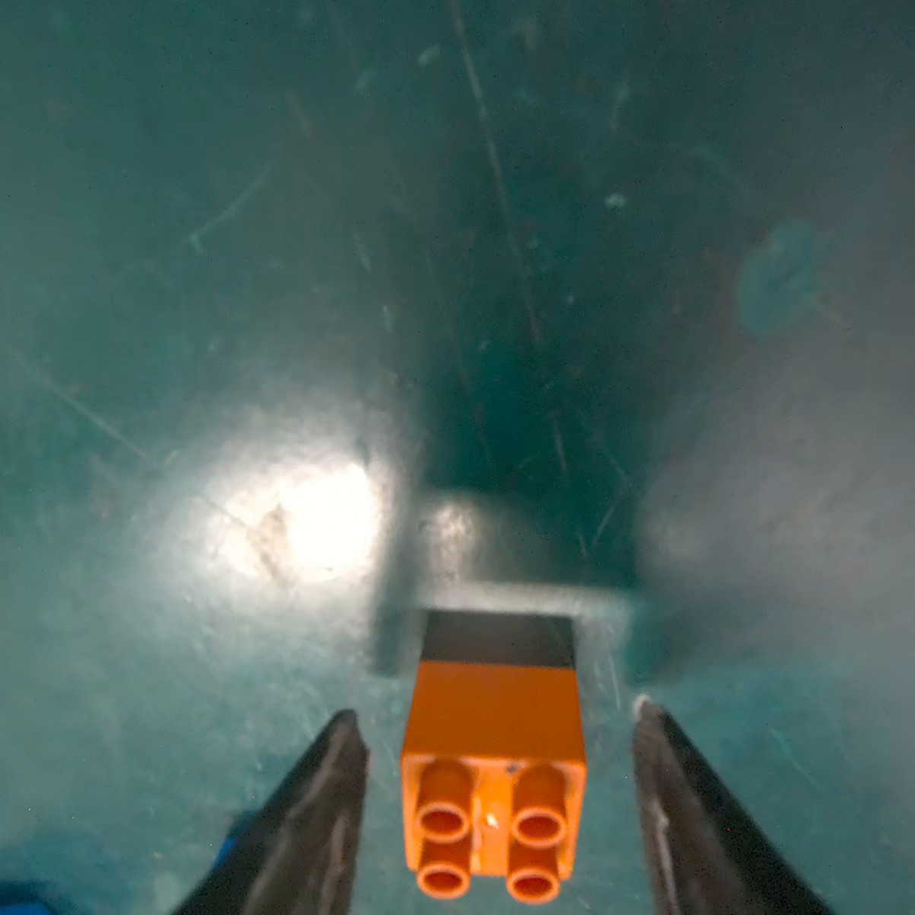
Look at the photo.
Determine the lateral and vertical displacement of the end effector required to align it with the orange brick at (490, 738) in the tool frame.
Answer: Adjust 0.1 in to the right and 0.3 in up.
